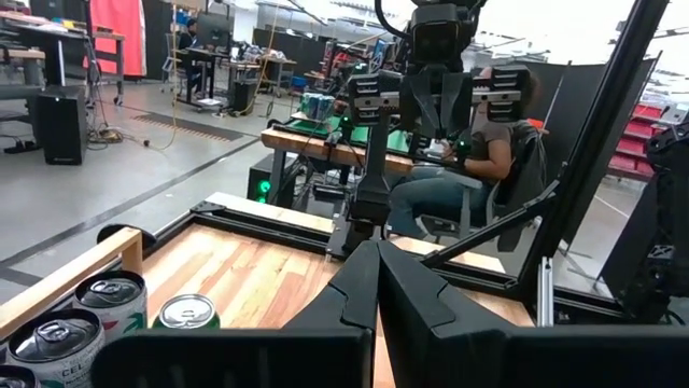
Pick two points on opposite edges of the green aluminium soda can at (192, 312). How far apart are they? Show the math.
Physical span ≈ 5.2 cm
Edge pixels: (160, 312), (215, 312)
Span in the image = 215 - 160 = 55 px
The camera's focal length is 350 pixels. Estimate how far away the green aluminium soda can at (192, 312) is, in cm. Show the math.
Distance from the camera = focal length · physical span / span in the image = 350 · 5.2 / 55 = 33.1 cm
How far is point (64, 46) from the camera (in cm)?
348.6
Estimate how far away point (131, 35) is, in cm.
489.3
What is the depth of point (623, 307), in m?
0.717
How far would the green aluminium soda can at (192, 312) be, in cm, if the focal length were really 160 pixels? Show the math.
Distance from the camera = focal length · physical span / span in the image = 160 · 5.2 / 55 = 15.1 cm
